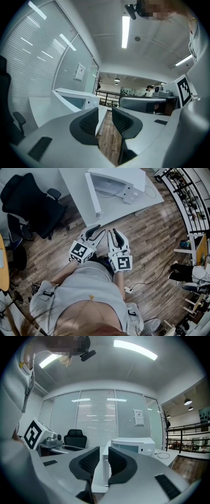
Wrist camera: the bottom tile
The camera sees the black chair near (75,437) at a depth of 0.95 m.
The camera sees the point at (140,389) at a depth of 1.44 m.
The camera's distance to the point at (68,428) comes out to 1.12 m.
Relative to the camera, the point at (79,422) sits at a depth of 1.17 m.
In camera coordinates, the point at (78,406) has a depth of 1.24 m.
From the camera's viewpoint, the farther of the point at (96,409) and the point at (75,432) is the point at (96,409).
The point at (62,418) appears at a camera distance of 1.15 m.
The vector from the point at (140,389) to the black chair near (75,437) has a length of 2.58 m.
